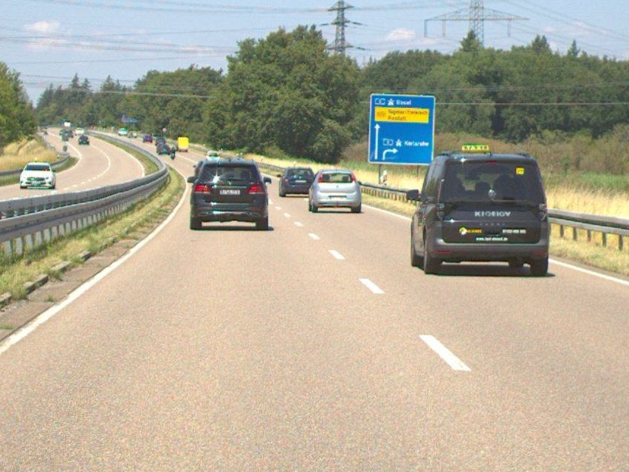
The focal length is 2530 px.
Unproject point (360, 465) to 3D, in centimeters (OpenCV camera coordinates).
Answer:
(23, 117, 1297)

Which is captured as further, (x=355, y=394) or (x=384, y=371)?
(x=384, y=371)

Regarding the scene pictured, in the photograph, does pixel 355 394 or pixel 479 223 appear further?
pixel 479 223

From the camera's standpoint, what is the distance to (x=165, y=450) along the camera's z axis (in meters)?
13.5

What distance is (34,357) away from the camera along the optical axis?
19.5 m

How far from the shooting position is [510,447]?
14.0m

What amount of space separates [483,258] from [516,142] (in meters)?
2.13

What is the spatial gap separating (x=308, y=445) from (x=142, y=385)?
11.9 feet

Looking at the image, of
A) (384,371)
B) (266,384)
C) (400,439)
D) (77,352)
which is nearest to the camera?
(400,439)

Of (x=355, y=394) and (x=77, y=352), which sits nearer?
(x=355, y=394)

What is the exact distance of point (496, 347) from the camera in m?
21.7

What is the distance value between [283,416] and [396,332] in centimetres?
802

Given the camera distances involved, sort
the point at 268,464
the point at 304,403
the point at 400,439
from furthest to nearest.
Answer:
the point at 304,403 > the point at 400,439 > the point at 268,464

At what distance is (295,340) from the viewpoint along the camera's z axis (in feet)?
72.5

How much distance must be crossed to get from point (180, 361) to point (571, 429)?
5.39 metres

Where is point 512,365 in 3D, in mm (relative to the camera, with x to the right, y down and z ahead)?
(1553, 1005, 19853)

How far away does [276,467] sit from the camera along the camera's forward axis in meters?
12.8

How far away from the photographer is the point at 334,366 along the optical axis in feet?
63.0

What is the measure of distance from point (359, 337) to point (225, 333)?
1.24 metres

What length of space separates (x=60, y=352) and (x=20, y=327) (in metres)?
3.20

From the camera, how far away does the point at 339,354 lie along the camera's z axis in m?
20.7

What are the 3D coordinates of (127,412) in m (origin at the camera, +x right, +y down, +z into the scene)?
(-1.14, 1.07, 15.45)

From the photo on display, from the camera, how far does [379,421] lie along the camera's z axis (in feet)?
49.9
